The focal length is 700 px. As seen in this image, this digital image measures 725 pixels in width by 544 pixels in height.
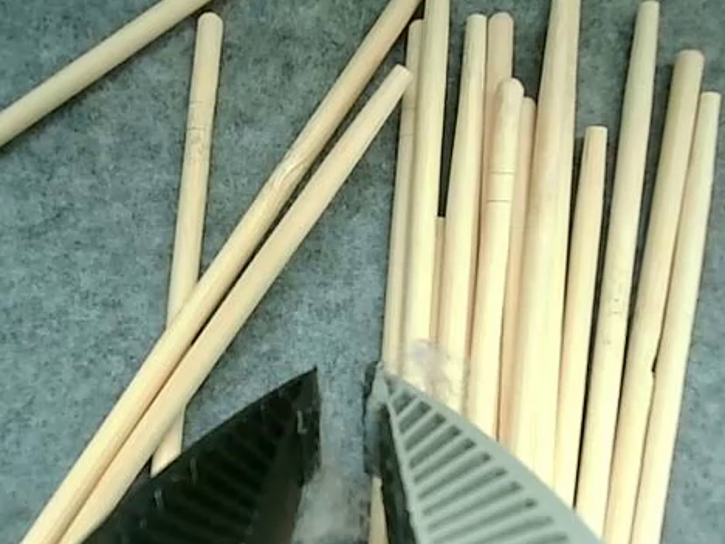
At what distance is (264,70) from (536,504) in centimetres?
10.0

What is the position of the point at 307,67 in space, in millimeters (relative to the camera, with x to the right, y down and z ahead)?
(-12, -43, 148)

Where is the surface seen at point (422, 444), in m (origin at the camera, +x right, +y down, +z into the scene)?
(0.009, 0.027, 0.111)

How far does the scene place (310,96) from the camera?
148 millimetres

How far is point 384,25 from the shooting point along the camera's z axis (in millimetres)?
145

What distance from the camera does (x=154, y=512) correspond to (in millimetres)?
92

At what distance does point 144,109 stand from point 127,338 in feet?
0.156

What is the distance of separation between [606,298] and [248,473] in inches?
3.18

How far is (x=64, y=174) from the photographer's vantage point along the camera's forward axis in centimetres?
14.4

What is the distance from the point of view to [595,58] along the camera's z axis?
15.0 centimetres

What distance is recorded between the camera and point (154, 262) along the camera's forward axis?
14.5 centimetres

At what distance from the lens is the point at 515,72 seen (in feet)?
0.487

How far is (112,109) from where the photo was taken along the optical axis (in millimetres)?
145

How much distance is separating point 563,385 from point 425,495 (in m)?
0.051

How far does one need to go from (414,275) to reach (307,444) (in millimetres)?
38

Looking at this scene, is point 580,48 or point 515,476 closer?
point 515,476

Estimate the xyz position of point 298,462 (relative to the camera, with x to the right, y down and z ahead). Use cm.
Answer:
(-1.1, 3.2, 11.8)

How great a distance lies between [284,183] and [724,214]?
91mm

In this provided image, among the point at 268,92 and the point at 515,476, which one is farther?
the point at 268,92

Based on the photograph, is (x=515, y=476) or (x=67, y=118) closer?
(x=515, y=476)

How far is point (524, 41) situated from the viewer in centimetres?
15.0
